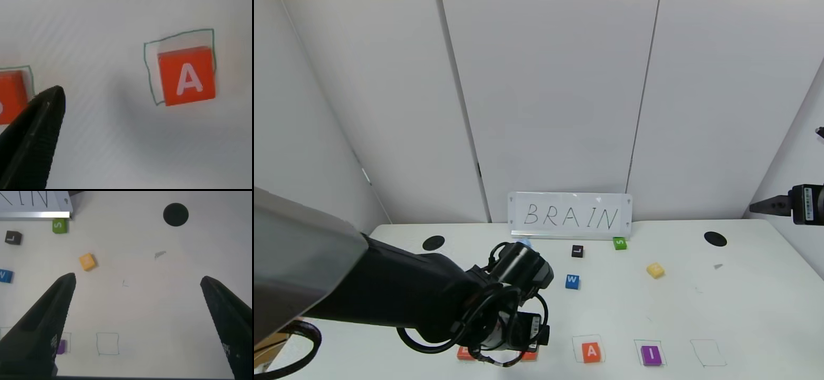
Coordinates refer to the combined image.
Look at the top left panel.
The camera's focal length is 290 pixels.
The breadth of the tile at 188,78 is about 2.9 cm.
